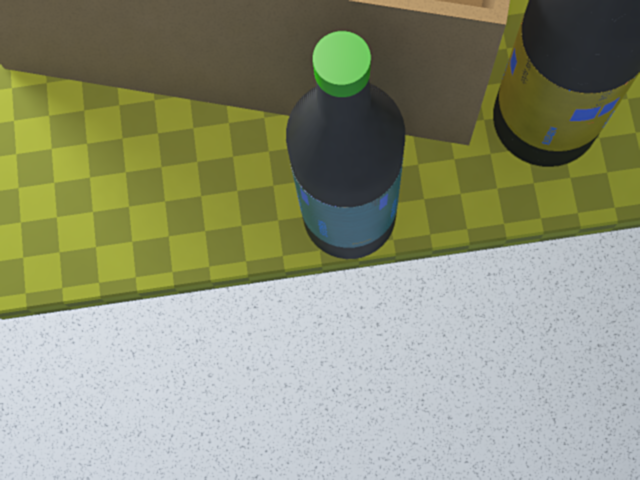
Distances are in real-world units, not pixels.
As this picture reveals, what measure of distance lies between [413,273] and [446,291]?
0.07 m

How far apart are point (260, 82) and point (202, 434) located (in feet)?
3.41

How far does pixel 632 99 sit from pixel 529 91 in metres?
0.17

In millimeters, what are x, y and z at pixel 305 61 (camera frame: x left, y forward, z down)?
(10, 722, -129)

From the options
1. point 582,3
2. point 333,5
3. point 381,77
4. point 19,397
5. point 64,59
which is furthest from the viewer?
point 19,397

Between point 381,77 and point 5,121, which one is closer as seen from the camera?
point 381,77

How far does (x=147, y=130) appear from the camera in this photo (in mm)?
839

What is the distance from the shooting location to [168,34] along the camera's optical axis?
2.370ft

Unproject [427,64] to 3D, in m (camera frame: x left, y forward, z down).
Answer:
(-0.074, 0.688, -0.120)

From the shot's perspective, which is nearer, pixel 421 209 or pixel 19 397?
pixel 421 209

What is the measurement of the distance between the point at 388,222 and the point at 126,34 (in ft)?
0.78

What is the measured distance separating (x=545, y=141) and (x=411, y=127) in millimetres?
109

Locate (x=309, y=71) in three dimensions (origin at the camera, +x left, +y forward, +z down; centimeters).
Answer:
(0.8, 73.9, -12.4)

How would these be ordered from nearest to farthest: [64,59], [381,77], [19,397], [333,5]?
[333,5] → [381,77] → [64,59] → [19,397]

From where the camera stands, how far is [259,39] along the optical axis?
70.1 cm

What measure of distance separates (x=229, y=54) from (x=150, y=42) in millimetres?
60

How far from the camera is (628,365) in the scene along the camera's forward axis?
5.574 ft

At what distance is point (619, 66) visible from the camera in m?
0.63

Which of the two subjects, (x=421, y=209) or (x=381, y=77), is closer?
(x=381, y=77)

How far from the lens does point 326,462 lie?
5.514 ft

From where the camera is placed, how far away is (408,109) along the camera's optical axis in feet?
2.54

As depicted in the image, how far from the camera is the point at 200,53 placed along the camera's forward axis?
745 millimetres

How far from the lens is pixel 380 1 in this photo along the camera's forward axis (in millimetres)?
618
